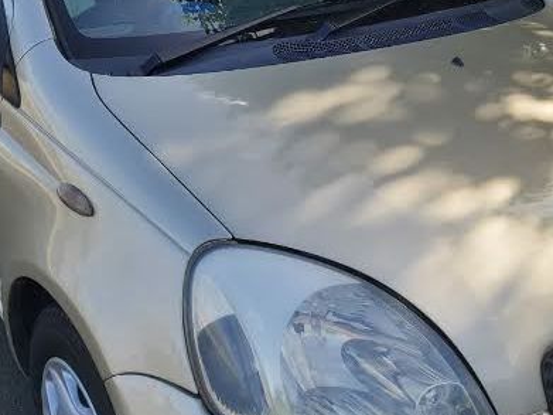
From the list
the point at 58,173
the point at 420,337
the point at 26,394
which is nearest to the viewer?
the point at 420,337

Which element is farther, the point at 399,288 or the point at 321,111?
the point at 321,111

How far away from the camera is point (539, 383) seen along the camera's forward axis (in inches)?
63.9

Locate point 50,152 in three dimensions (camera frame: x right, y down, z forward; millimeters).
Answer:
(-524, -127, 2026)

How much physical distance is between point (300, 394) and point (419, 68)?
973mm

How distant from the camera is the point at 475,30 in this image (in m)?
2.49

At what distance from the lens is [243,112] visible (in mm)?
1986

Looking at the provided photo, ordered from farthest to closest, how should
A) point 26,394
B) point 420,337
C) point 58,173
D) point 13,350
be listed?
point 26,394 > point 13,350 > point 58,173 > point 420,337

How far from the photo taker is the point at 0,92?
89.5 inches

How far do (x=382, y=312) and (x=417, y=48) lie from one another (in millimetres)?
952

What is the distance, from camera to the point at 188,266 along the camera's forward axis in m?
1.66

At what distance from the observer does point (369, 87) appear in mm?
2130

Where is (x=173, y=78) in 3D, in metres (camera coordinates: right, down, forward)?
(-0.25, -0.31, 2.10)

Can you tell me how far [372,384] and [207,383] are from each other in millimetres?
294

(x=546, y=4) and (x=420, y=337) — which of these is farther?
(x=546, y=4)

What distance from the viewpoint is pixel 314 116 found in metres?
1.99

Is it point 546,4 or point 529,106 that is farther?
point 546,4

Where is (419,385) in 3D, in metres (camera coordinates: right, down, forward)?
(0.25, 0.31, 1.61)

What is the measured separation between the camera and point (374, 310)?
162cm

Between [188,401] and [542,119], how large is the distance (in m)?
1.03

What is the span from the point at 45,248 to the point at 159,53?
1.86ft

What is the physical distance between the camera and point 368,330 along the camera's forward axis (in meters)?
1.62

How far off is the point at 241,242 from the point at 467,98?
0.75 metres
